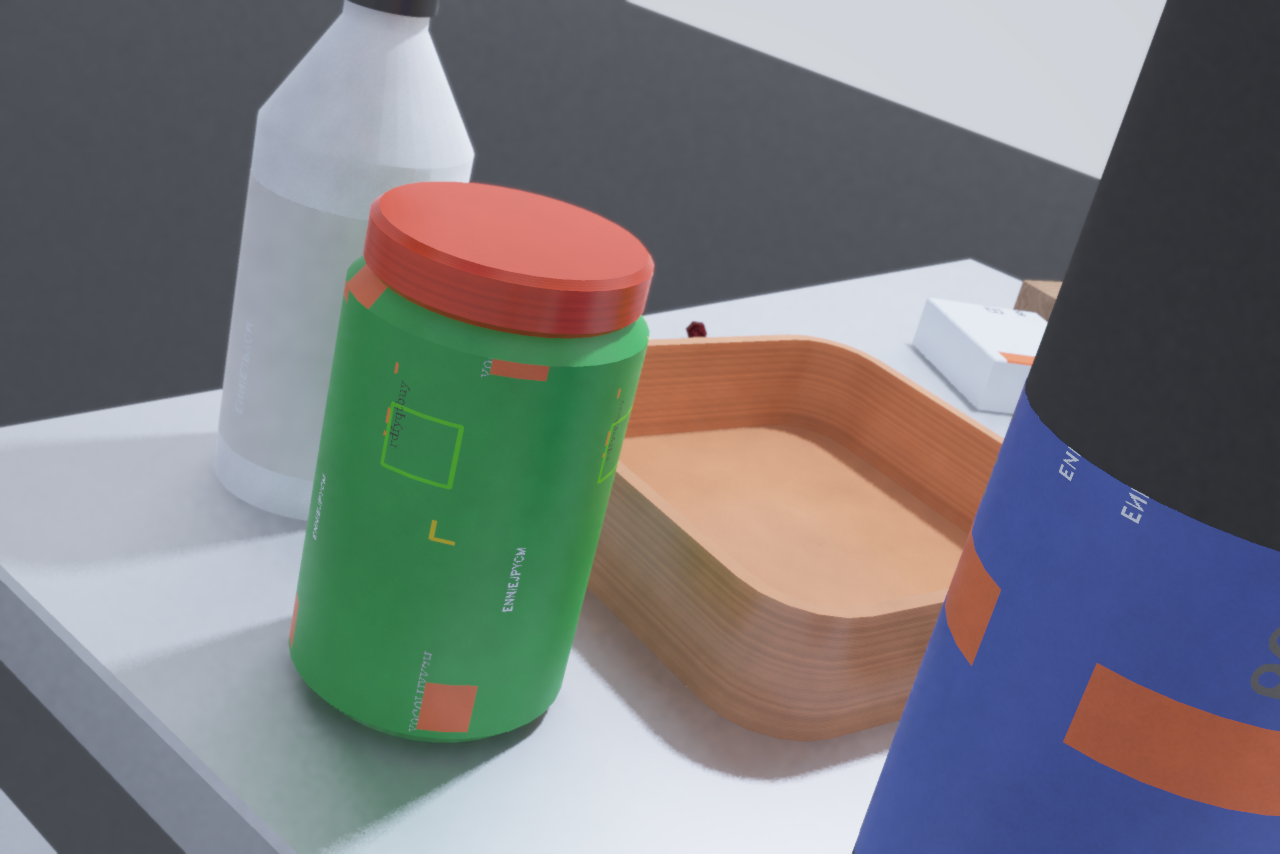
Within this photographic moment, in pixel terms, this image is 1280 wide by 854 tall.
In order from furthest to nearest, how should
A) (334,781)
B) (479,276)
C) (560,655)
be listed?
(560,655), (334,781), (479,276)

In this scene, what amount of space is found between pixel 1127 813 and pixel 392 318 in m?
0.193

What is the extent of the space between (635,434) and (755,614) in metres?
0.185

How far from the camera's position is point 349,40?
43.8 centimetres

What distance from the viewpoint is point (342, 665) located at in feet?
1.256

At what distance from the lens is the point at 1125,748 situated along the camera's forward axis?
26.0cm

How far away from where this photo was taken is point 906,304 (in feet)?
2.830

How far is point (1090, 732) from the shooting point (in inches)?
10.35

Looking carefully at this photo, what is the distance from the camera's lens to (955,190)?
4.477 metres

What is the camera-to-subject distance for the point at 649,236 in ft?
10.783

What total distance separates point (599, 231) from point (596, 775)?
0.479 feet

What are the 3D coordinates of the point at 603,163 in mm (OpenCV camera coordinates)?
(-94, -679, 3781)

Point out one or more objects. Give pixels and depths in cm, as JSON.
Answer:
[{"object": "bottle", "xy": [314, 227], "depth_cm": 44.2}]

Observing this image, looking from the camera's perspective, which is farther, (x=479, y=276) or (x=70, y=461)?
(x=70, y=461)

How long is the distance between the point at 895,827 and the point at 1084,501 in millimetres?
88

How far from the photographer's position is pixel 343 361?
36.4cm

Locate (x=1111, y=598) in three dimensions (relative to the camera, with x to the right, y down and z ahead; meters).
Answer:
(0.082, 0.030, 0.256)

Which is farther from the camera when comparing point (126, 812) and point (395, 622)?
point (126, 812)
